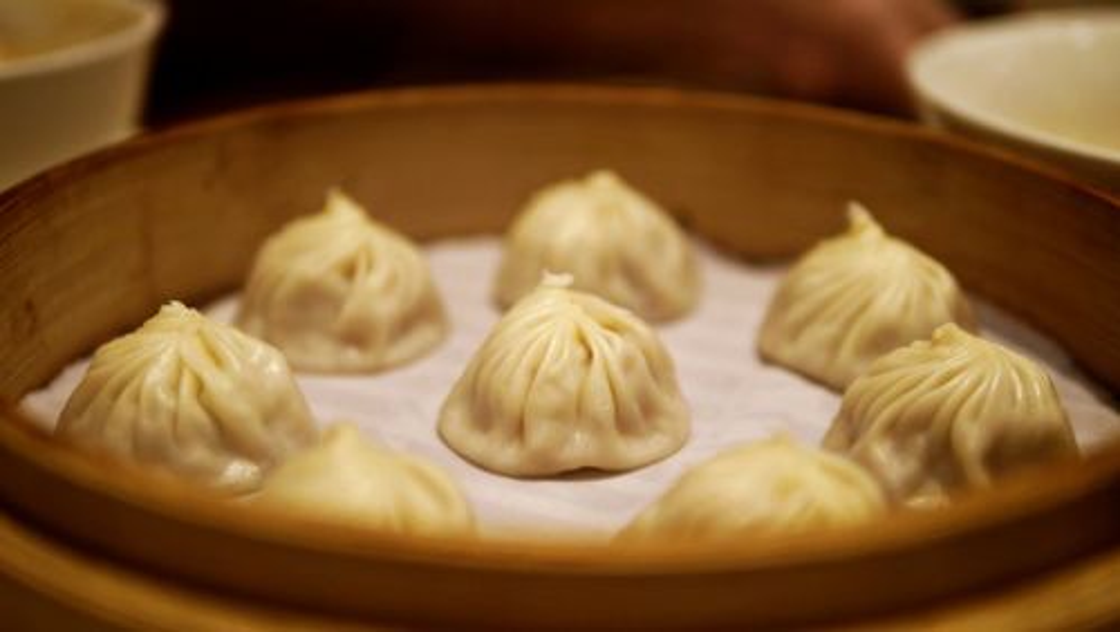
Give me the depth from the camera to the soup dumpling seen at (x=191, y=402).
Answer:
37.4 centimeters
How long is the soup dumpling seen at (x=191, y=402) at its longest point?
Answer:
4.6 centimeters
